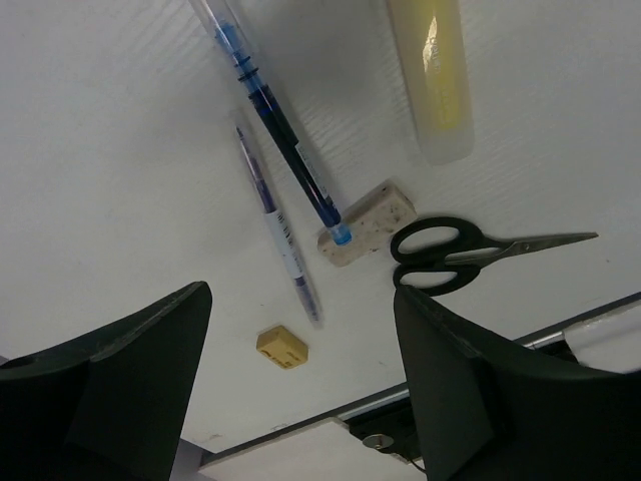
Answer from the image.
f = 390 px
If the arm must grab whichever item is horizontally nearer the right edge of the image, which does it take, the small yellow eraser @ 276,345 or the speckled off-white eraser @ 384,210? the speckled off-white eraser
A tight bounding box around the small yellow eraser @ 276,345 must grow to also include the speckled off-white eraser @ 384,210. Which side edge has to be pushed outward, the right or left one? right
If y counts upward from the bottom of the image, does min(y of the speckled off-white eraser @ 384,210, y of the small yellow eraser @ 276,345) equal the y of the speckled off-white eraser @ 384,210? no
